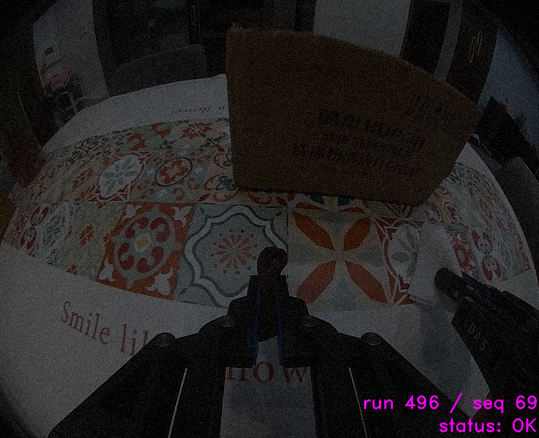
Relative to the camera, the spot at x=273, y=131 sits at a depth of 15.0 cm.
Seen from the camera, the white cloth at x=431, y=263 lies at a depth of 14.7 cm.
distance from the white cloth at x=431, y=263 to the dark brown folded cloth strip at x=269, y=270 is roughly 15.5 cm
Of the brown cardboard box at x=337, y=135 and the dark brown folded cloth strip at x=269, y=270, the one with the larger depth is the brown cardboard box.
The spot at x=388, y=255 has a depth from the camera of 17.8 cm.
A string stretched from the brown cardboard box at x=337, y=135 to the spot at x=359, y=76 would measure 5.4 cm.
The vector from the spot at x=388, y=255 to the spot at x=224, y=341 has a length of 17.4 cm.
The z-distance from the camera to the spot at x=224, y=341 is 7.0 cm.
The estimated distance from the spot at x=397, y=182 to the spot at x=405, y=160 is 3.1 cm.
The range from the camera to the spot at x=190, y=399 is 4.0 cm.
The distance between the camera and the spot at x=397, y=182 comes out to 18.3 cm.
